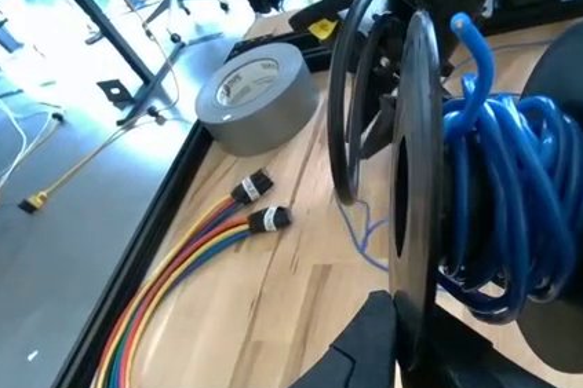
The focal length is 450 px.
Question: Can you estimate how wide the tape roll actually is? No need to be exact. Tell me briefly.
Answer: Something like 0.12 m.

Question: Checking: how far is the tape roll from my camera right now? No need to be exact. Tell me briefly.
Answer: Estimated at 0.47 m.

